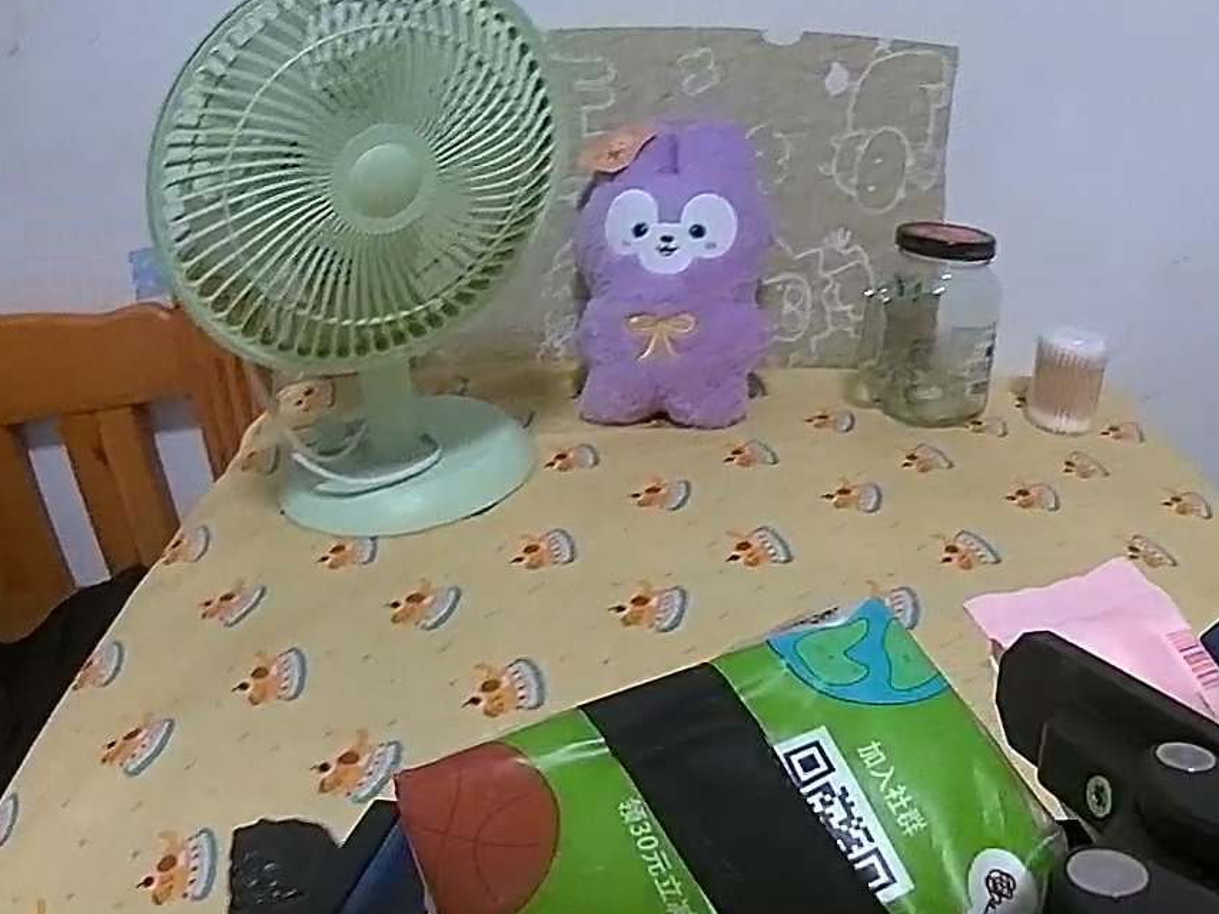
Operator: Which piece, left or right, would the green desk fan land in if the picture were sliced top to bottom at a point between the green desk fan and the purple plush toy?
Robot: Left
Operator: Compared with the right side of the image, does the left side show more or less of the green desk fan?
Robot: More
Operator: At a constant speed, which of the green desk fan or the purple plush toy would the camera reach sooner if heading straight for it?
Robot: The green desk fan
